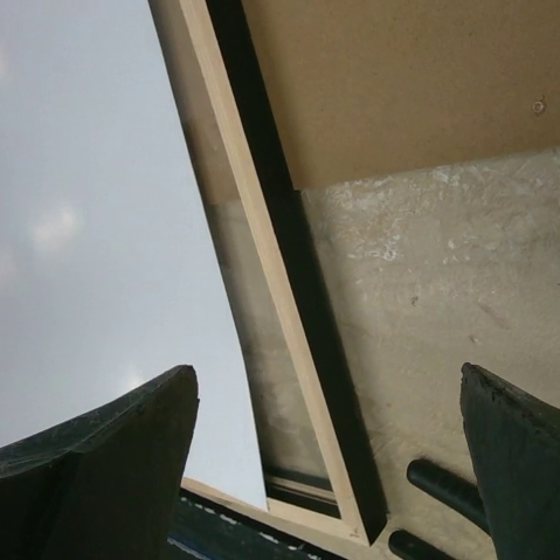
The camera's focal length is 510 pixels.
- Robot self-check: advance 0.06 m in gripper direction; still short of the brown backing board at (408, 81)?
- yes
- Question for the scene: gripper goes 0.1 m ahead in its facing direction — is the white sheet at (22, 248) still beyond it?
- yes
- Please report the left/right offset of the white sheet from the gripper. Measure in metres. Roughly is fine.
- With respect to the gripper tips, the lateral displacement of the white sheet is 0.20 m left.
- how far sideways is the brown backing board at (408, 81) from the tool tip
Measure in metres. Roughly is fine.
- The TCP must translate sideways to align with the brown backing board at (408, 81), by 0.03 m right.
